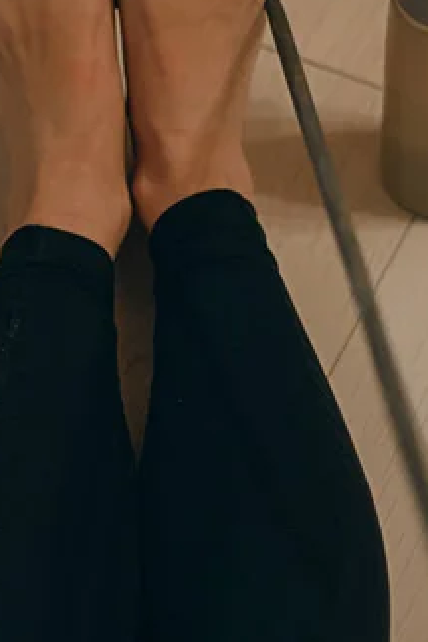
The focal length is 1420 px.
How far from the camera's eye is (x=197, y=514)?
0.81 metres

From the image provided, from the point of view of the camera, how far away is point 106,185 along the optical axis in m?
0.96

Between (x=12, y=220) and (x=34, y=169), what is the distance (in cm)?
4

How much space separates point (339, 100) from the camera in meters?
1.10

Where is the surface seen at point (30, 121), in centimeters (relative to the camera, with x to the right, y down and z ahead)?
(-13, -14, 99)

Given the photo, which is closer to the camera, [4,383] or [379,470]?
[4,383]

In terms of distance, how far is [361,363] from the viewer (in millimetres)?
1001

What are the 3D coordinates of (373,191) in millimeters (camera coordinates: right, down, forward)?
(119, -97, 1059)

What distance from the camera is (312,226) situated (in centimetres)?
105

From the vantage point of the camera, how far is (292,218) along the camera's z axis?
3.46 ft

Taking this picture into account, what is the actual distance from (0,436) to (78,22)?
0.34 m

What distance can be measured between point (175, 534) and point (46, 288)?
0.56 feet

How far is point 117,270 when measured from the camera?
104cm

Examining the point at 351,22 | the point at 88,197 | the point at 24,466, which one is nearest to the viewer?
the point at 24,466

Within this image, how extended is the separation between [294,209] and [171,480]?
0.30 m

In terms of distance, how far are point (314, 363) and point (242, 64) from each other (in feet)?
0.88

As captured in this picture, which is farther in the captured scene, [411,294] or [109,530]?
[411,294]

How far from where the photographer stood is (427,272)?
1028 millimetres

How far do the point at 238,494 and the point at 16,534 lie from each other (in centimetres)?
12

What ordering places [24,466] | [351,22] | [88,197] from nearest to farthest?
[24,466], [88,197], [351,22]

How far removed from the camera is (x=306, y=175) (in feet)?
3.51

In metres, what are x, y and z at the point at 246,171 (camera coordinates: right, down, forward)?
(0.02, -0.10, 0.99)
